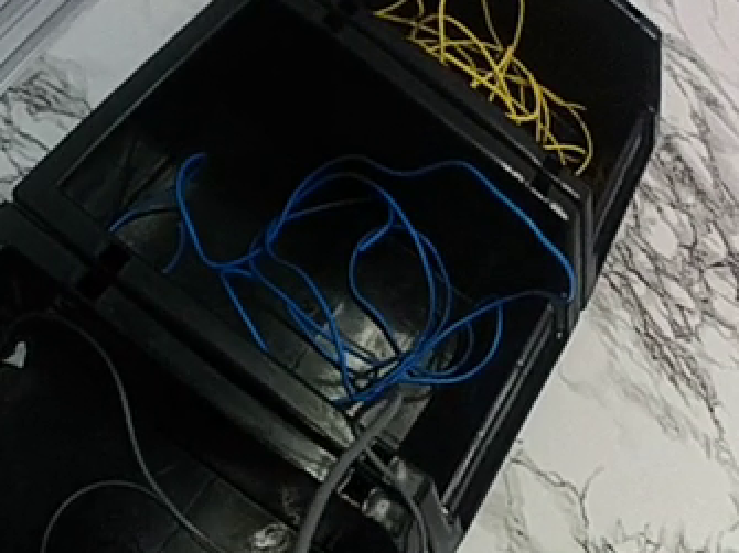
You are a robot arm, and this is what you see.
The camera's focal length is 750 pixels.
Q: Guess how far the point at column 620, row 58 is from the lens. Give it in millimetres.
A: Around 324 mm.
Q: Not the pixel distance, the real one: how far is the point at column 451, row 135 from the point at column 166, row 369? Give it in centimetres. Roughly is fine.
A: Roughly 12 cm.
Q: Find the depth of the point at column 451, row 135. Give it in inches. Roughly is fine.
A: Maybe 10 in.
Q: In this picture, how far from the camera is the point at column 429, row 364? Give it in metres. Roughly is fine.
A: Looks like 0.30 m.
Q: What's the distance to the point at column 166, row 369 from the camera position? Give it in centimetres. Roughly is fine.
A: Estimated at 19 cm.
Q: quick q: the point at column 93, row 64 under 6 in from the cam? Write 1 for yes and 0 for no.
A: 0
